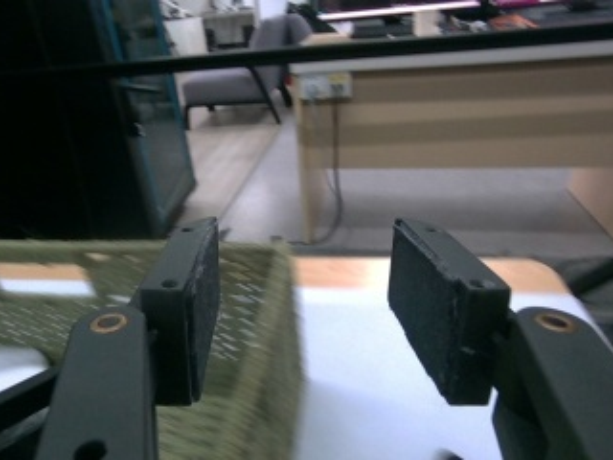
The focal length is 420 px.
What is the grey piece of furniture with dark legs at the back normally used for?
Sitting on

between the point at x=46, y=217 and the point at x=336, y=313 which is further from camera
Answer in JSON.
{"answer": "point at x=46, y=217"}

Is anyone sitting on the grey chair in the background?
No, it's empty.

Going by depth from the camera, is the point at x=541, y=326 the nearer one relative to the wooden desk at x=483, y=125? Answer in JSON.
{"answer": true}

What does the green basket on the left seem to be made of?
Plastic

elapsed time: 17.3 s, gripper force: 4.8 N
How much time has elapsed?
17.3 s

